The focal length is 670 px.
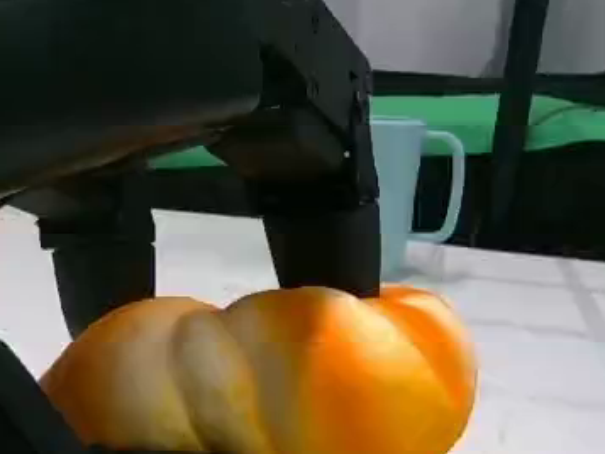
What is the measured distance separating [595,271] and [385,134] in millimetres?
199

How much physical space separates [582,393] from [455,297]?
13.1 centimetres

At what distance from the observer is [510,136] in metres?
0.54

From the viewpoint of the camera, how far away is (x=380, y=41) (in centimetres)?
157.8

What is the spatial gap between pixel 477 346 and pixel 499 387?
45mm

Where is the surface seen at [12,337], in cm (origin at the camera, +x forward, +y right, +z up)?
(30.5, -13.7, -5.2)

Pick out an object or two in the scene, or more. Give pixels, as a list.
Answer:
- bread roll [282,380]

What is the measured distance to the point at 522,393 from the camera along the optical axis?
270mm

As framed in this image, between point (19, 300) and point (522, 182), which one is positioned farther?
point (522, 182)

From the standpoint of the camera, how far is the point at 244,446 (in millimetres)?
112

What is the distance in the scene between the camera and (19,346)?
293mm

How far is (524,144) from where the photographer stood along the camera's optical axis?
0.54 meters

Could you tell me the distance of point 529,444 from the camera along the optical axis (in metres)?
0.23

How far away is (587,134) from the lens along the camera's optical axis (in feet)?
1.75

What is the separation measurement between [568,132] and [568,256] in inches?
3.82

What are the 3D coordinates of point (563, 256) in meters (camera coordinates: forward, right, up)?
(0.533, 0.204, -0.024)
